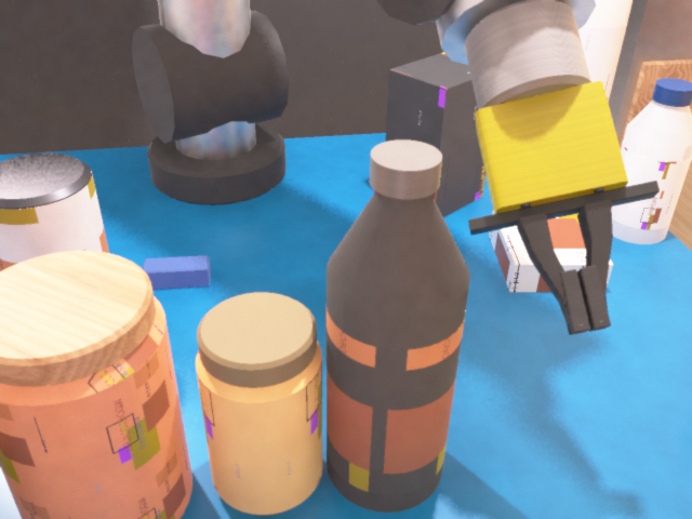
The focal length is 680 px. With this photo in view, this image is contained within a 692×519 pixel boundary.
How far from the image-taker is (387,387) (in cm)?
31.2

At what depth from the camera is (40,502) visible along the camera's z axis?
30.3 centimetres

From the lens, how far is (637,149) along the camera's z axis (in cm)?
55.5

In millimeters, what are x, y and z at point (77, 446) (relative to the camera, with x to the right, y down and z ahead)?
(-112, 78, 283)

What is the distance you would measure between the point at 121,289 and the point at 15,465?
88 mm

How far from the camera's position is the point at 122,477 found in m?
0.304

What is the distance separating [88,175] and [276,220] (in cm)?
19.9

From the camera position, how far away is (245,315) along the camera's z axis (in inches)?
12.97

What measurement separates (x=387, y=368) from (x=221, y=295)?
0.804 ft

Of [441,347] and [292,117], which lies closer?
[441,347]

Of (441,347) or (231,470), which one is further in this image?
(231,470)

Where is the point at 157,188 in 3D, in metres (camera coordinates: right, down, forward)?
(-0.182, -0.068, 0.653)

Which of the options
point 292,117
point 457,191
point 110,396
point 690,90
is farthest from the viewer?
point 292,117

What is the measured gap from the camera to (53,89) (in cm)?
84.3

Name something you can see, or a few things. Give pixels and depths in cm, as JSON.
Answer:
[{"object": "jar", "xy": [262, 401], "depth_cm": 30.9}, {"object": "block", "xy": [178, 271], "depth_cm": 51.8}, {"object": "bottle", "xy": [394, 335], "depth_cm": 29.5}]

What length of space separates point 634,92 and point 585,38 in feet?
4.808

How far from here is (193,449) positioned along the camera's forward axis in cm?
39.8

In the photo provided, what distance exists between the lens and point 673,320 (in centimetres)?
50.4
